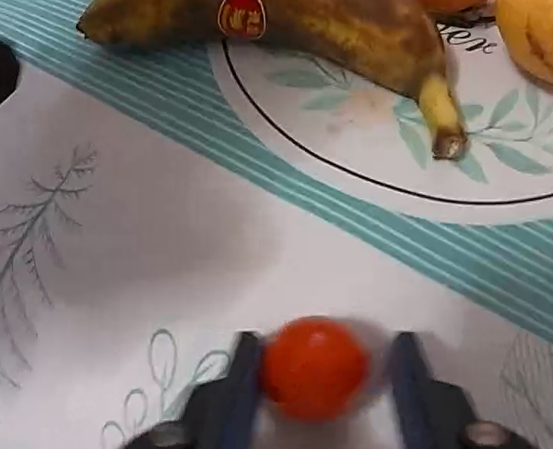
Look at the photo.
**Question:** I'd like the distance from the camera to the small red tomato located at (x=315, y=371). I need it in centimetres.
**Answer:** ~10.2 centimetres

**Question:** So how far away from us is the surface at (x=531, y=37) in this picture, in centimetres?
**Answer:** ~12.4 centimetres

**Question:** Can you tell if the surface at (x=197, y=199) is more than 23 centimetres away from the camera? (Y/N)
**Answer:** N

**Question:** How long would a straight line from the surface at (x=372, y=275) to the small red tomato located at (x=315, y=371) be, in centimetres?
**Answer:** ~4.2 centimetres

